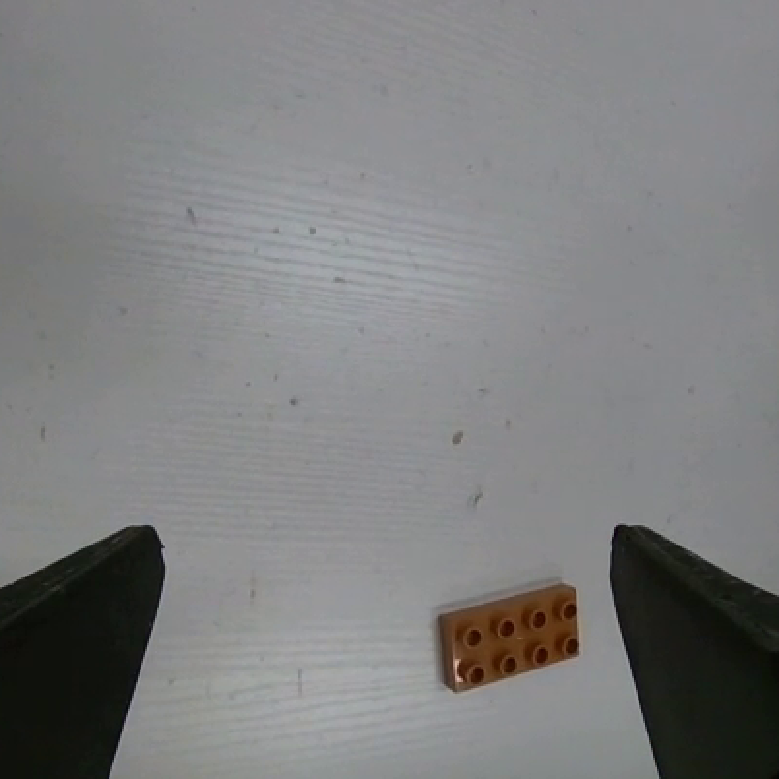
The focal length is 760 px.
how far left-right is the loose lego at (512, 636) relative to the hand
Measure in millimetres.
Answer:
right 49 mm
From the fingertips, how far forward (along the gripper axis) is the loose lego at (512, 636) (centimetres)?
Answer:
6.0 cm
